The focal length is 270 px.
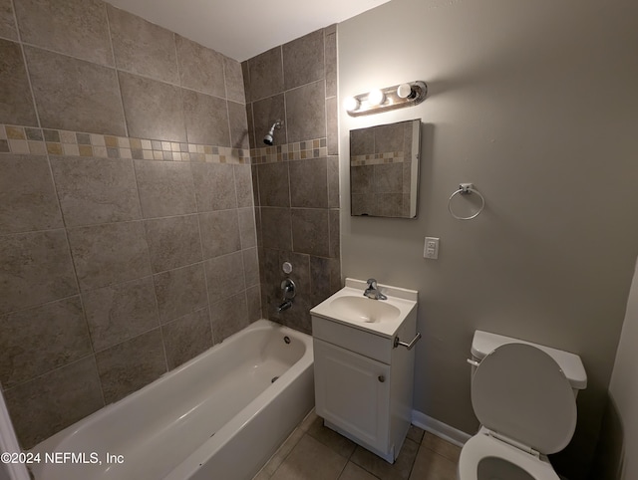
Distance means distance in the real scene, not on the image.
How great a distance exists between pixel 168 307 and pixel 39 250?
2.30 feet

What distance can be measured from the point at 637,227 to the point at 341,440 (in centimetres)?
178

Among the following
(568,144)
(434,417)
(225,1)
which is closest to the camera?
(568,144)

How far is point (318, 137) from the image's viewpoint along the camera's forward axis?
5.76ft

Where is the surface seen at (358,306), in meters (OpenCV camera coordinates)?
(0.25, 0.42, 1.71)

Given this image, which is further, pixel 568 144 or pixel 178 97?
pixel 178 97

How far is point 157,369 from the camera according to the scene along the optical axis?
1.72 m

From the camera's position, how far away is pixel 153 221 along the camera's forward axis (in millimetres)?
1606

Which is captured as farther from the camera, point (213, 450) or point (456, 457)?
point (456, 457)

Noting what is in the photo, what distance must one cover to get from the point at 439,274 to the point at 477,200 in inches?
17.2

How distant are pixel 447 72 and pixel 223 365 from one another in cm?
237

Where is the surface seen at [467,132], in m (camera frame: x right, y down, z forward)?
(0.72, -0.52, 1.31)

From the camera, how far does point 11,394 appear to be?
48.3 inches

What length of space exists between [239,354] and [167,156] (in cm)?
156

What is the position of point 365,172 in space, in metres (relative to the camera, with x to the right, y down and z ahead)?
(0.28, -0.40, 1.62)

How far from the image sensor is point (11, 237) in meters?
1.18

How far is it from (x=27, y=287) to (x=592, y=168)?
2493mm

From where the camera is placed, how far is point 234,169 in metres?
2.04

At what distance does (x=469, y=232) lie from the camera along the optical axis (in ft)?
4.50

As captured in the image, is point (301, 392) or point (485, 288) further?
point (301, 392)

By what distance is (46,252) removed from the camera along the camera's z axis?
4.15ft

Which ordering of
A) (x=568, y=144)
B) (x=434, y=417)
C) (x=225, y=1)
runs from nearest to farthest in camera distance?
(x=568, y=144)
(x=225, y=1)
(x=434, y=417)

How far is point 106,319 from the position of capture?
1472 millimetres
